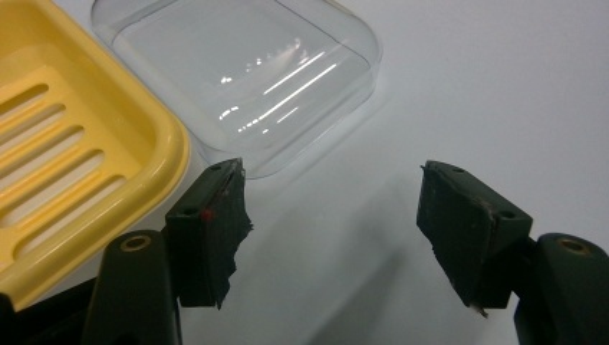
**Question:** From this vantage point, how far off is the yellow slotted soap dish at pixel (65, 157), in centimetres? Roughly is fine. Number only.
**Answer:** 13

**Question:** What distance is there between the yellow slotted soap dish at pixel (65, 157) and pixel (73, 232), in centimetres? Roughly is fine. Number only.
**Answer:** 6

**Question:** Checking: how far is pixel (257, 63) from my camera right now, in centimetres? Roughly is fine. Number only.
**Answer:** 16

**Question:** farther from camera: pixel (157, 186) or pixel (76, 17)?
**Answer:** pixel (76, 17)

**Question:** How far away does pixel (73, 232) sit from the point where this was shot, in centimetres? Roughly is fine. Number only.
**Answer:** 8

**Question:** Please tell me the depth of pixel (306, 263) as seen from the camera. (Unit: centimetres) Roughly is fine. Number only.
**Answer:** 11

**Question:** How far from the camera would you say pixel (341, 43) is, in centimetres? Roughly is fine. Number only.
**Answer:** 17

